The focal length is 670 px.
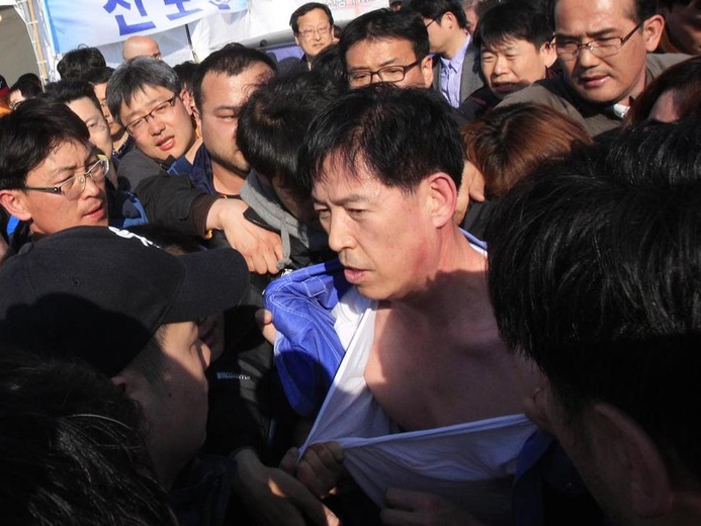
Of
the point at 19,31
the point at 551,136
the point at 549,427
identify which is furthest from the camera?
the point at 19,31

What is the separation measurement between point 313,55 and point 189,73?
6.90 ft

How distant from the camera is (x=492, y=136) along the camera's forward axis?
2.09 meters

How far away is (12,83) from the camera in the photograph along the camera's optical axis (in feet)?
37.1

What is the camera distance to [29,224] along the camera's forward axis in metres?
2.86

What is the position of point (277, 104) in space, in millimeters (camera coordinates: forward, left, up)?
(2096, 230, 499)

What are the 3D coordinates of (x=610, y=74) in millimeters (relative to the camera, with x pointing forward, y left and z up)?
(2585, -1010, 733)

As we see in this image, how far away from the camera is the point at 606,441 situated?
0.83 meters

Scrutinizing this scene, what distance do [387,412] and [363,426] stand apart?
0.29 ft

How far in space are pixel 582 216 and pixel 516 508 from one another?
2.37 ft

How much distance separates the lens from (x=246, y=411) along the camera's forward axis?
5.87ft

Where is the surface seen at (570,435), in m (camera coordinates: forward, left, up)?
(0.91, -0.30, -0.23)

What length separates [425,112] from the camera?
5.50 feet

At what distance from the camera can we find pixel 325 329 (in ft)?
5.79

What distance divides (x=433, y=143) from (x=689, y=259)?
1008 mm

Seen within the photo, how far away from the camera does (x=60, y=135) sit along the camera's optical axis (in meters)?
2.69

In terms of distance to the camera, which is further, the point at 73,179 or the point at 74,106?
the point at 74,106

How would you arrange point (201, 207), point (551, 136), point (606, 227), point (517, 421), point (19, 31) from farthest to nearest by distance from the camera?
1. point (19, 31)
2. point (201, 207)
3. point (551, 136)
4. point (517, 421)
5. point (606, 227)

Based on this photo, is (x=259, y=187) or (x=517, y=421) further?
(x=259, y=187)

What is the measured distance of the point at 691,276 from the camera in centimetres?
69

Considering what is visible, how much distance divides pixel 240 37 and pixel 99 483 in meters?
9.66

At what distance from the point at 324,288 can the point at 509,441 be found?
0.71m

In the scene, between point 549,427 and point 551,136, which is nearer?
point 549,427
